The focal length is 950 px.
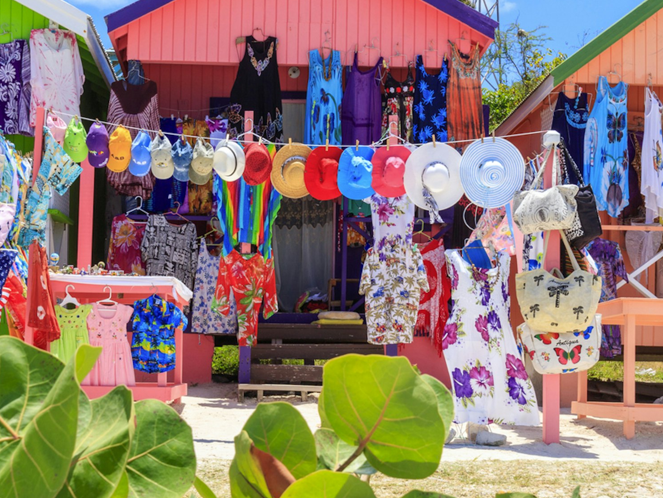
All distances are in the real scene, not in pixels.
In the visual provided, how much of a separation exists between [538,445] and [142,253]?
5068 mm

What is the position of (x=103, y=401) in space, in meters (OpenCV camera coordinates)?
(-0.17, 0.11, 0.68)

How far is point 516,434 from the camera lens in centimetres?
777

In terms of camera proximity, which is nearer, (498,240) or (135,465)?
(135,465)

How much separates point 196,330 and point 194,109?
2897 mm

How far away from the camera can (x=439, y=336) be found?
935cm

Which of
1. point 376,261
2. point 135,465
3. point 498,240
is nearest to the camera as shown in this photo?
point 135,465

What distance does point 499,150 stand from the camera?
7123 millimetres

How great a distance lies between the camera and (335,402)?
0.72m

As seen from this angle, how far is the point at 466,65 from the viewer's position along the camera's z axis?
10636 mm

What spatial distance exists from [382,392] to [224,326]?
369 inches

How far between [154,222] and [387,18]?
3362mm

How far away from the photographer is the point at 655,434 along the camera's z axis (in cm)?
804

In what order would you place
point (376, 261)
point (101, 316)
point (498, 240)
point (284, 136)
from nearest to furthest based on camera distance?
point (101, 316), point (498, 240), point (376, 261), point (284, 136)

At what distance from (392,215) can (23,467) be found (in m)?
8.36

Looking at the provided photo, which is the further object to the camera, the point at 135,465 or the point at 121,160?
the point at 121,160

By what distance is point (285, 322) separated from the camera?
10.1 m

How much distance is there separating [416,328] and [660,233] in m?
3.10

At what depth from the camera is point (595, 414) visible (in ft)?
26.4

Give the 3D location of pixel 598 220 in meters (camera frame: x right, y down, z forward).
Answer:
(2.28, -0.23, 8.49)

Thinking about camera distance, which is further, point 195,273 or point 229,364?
point 229,364

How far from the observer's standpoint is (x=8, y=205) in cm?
646

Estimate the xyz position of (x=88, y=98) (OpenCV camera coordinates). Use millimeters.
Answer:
(-2928, -1791, 11382)
